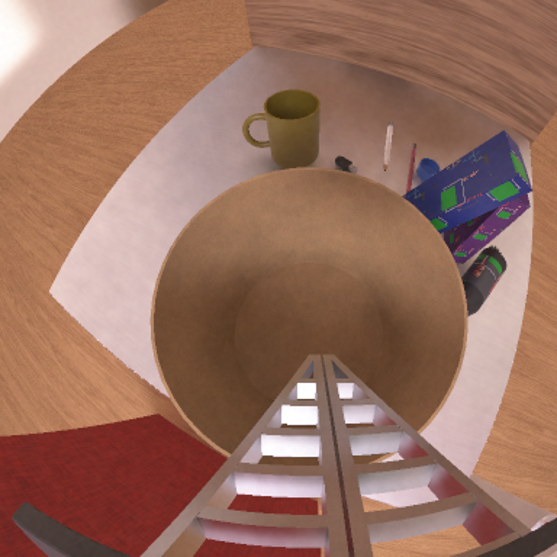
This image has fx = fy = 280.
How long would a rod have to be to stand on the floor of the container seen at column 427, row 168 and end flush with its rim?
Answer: 1.6 cm.
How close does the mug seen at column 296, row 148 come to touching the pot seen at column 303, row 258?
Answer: 13.5 cm.
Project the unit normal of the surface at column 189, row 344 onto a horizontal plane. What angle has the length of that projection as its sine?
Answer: 81 degrees.
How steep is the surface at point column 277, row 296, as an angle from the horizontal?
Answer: 0 degrees.
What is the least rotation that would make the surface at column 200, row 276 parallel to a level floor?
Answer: 80 degrees.
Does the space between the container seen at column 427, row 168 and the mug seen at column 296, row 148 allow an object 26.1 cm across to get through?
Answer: No.
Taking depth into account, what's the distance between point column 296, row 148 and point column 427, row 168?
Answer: 21.4 cm.
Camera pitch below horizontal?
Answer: 70 degrees.
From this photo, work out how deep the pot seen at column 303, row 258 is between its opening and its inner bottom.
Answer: 14.7 cm.
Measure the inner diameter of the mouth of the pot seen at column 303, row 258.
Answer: 23.1 cm.
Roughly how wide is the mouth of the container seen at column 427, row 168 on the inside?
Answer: 3.4 cm.
